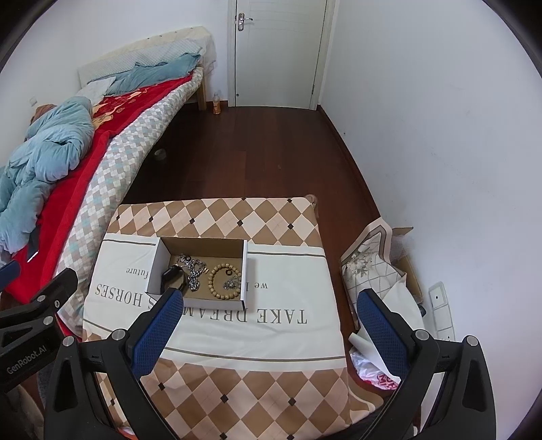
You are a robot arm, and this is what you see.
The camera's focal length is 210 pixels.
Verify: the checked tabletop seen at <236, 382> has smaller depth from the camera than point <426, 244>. yep
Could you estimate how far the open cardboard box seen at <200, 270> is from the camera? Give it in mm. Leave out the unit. 416
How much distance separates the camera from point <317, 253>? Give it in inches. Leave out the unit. 18.3
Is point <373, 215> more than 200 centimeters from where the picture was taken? nope
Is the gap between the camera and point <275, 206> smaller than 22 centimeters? nope
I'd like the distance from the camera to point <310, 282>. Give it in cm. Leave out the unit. 42.3
